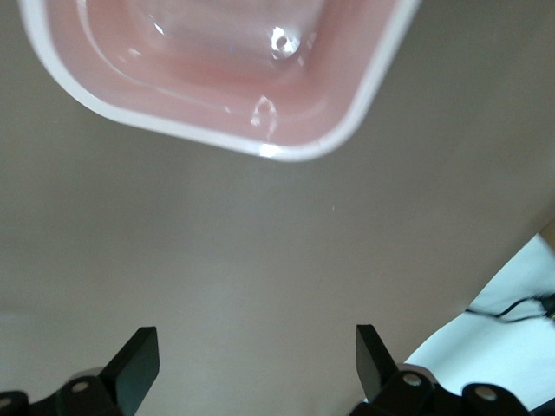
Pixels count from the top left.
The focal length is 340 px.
Depth estimate for point <202, 71>, please. In mm, please.
Answer:
Close to 361 mm.
Checking: how far is point <505, 266> from point <485, 33>? In mm, please.
Answer:
Roughly 425 mm.
Point <505, 266> or point <485, 33>, farther from camera?
Answer:
That would be point <505, 266>.
Estimate the distance between the camera and point <385, 39>. In mm, please.
Answer:
I'd say 224 mm.
How far back from the lens is point <216, 298>? In mm, please.
Answer:
Roughly 610 mm.
Tell me whether point <215, 317> is closer to the camera than point <225, 251>. Answer yes or no.
Answer:
no
